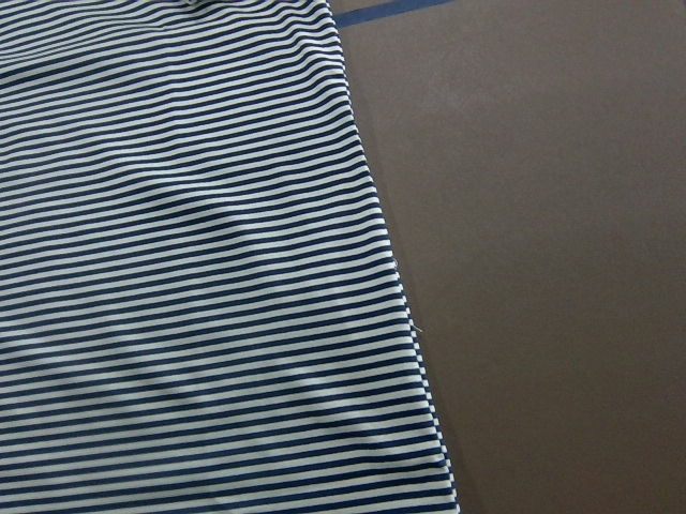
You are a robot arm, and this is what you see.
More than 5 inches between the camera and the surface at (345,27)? yes
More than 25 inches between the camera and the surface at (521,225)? no
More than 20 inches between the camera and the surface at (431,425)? no
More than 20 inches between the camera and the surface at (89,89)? no
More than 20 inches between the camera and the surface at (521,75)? no
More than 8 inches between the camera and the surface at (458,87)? yes
